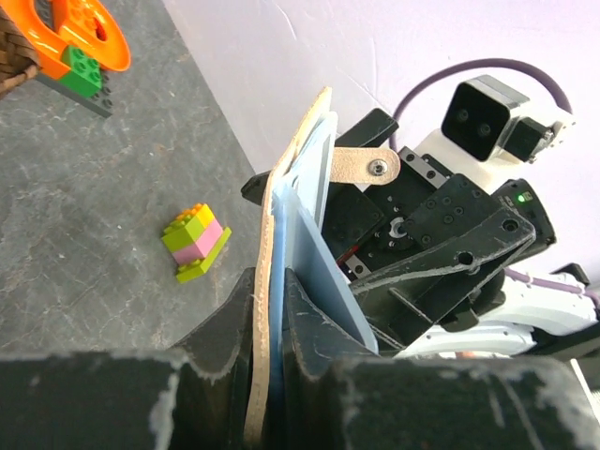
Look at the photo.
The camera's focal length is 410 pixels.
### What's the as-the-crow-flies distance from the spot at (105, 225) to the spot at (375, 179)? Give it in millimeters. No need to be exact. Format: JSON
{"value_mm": 230}

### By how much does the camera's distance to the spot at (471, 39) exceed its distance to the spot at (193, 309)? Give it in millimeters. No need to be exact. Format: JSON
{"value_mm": 232}

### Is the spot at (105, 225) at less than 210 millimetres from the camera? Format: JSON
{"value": false}

